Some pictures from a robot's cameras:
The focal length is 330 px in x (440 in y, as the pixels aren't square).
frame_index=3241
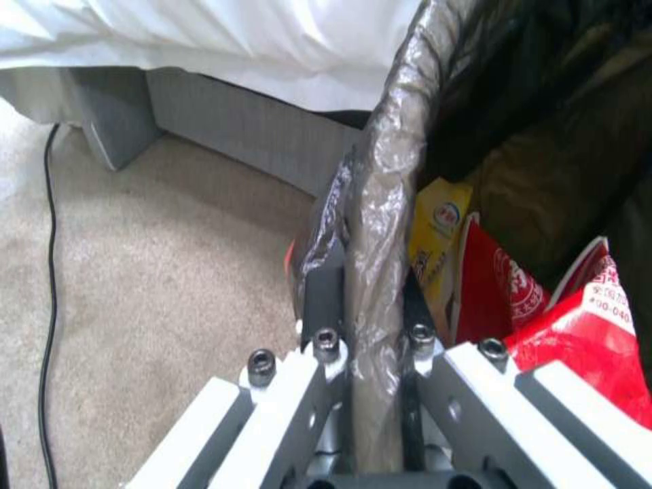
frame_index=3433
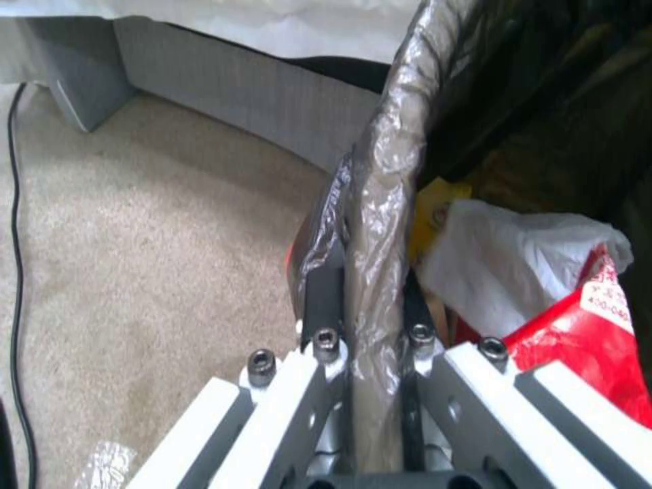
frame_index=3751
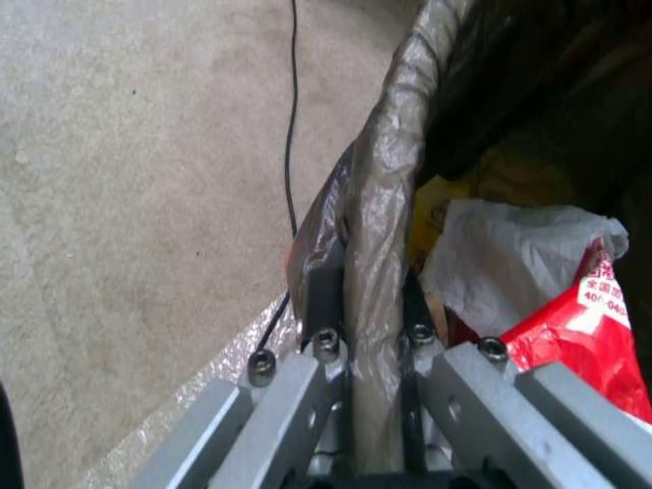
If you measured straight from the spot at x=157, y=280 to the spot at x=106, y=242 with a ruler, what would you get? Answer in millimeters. 75 millimeters
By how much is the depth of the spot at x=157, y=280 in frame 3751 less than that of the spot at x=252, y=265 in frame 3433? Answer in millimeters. 129 millimeters
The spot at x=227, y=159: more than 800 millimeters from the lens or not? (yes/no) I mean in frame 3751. No
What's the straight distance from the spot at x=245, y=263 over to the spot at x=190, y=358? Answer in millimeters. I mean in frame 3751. 111 millimeters
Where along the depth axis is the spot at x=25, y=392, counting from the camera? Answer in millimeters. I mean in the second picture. 423 millimeters
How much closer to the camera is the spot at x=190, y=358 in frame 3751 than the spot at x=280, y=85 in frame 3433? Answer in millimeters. 213 millimeters
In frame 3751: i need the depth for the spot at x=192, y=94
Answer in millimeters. 526 millimeters
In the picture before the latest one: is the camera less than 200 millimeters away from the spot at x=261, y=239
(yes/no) No
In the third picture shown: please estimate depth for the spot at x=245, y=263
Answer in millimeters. 443 millimeters
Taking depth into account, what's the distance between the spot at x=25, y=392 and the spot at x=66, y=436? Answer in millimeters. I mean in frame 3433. 80 millimeters
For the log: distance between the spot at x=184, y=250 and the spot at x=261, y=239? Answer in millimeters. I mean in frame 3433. 127 millimeters
